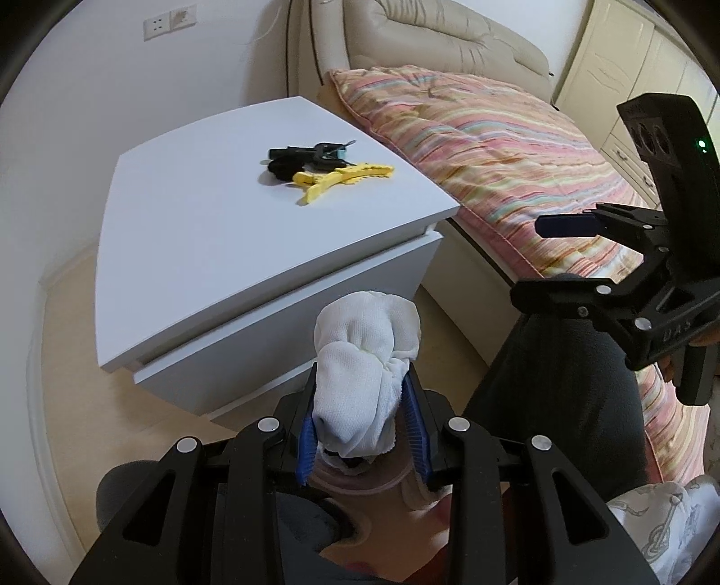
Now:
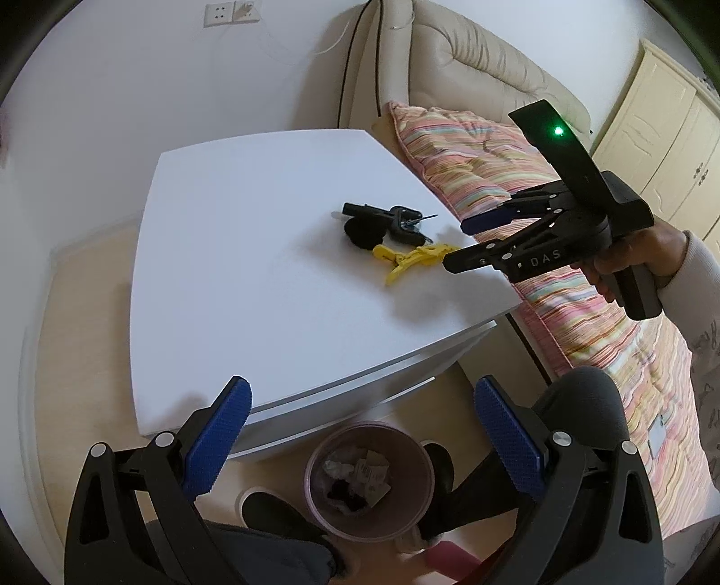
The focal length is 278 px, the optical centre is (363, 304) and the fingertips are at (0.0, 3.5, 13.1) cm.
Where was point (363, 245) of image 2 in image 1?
[287, 178]
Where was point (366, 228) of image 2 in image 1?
[289, 164]
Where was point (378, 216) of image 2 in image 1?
[300, 152]
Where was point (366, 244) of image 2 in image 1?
[288, 175]
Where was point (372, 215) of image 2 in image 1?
[294, 153]
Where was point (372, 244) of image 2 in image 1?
[292, 174]
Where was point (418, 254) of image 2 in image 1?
[337, 173]
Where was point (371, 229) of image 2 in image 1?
[292, 163]
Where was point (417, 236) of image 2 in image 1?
[339, 162]
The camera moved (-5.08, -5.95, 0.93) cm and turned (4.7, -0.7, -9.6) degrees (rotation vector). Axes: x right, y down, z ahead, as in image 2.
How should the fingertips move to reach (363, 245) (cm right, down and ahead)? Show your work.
Same point in image 1: (287, 178)
Lens distortion: too large to triangulate
Estimated depth ≈ 23.9 cm
Right of the camera = (x - centre x) · depth / focal length = (363 - 363) · 23.9 / 278 = 0.0 cm
Down from the camera = (y - centre y) · depth / focal length = (245 - 304) · 23.9 / 278 = -5.1 cm
From the fingertips = (right, down, depth) - fingertips = (0.0, -5.1, 23.9) - (0.0, 3.5, 13.1) = (0.0, -8.6, 10.8) cm
If I closed now, would that point be between the fingertips? no
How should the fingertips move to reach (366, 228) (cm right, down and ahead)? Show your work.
Same point in image 1: (289, 164)
Lens distortion: too large to triangulate
Estimated depth ≈ 23.9 cm
Right of the camera ≈ 0.3 cm
Down from the camera ≈ -6.7 cm
From the fingertips = (right, down, depth) - fingertips = (0.3, -6.7, 23.9) - (0.0, 3.5, 13.1) = (0.3, -10.2, 10.8) cm
If I closed now, would that point be between the fingertips? no
